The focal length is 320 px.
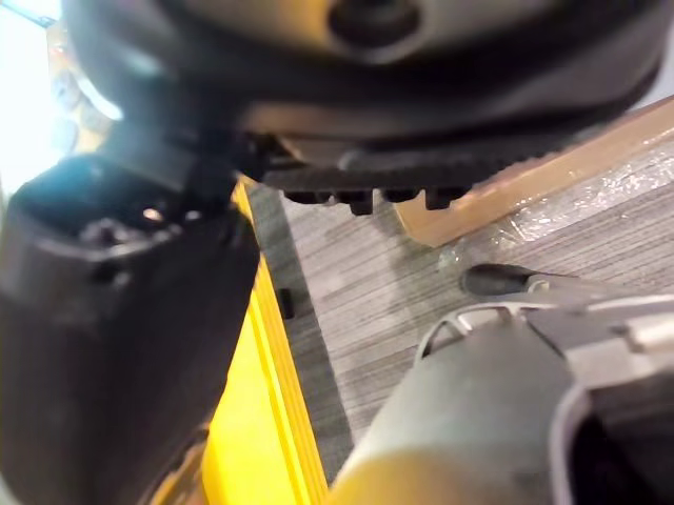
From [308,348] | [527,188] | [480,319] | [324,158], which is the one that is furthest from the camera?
[308,348]

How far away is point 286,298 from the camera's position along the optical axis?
2.446ft

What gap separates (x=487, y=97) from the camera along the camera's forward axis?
0.153 feet

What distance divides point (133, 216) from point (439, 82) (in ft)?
0.150

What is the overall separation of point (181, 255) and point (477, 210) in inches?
20.05

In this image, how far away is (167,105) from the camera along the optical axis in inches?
1.73

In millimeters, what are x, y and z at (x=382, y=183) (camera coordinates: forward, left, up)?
(70, -9, 17)

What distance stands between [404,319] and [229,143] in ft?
2.076

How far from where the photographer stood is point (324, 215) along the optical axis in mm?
734

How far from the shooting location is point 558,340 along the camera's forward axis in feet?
0.254

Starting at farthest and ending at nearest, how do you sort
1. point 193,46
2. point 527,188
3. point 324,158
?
point 527,188 > point 324,158 > point 193,46

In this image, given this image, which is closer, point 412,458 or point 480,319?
point 412,458

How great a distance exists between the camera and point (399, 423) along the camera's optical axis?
0.239 ft

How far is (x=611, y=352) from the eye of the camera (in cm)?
6.6

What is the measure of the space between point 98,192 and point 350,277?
2.174 feet

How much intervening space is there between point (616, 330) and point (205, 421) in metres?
0.093

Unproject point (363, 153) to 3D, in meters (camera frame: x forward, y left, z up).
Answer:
(0.057, -0.004, 0.019)

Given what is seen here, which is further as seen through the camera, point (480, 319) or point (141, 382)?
point (480, 319)

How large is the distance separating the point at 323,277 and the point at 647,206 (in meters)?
0.587

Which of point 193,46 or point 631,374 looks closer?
point 193,46

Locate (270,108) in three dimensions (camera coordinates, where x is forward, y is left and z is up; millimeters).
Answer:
(46, 11, 22)

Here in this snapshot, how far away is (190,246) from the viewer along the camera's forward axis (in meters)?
0.047

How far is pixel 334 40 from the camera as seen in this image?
4.0 centimetres
